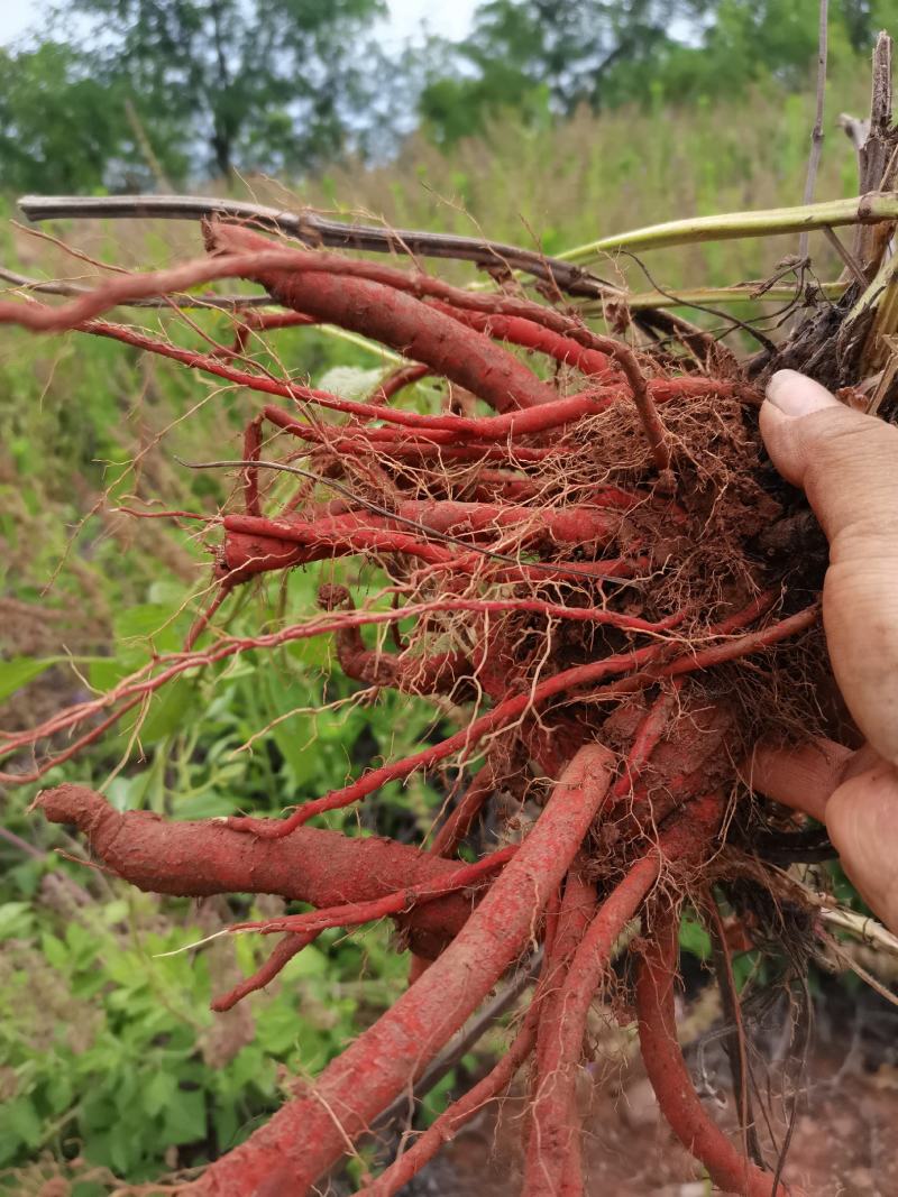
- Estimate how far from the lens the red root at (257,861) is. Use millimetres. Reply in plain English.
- The range from the camera to the red root at (257,861) is 225 mm.
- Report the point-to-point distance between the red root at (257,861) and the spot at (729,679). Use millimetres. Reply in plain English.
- Measured point to point, the red root at (257,861) and the spot at (729,679) are 109 mm apart.
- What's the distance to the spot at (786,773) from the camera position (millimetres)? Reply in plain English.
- The spot at (786,773) appears at a camera distance of 230 mm.
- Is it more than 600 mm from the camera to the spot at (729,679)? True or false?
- false
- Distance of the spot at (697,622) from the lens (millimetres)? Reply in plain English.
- The range from the camera to the spot at (697,622) is 229 mm.
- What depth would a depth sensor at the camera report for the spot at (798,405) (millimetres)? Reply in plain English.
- From where the picture was taken, the spot at (798,405) is about 223 mm away.
